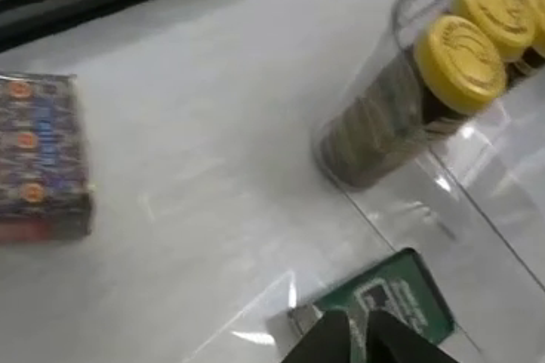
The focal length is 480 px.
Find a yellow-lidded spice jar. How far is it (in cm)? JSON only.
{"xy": [440, 82], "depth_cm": 21.9}
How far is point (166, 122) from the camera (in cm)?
27.1
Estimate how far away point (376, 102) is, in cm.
25.5
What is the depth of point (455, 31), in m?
0.225
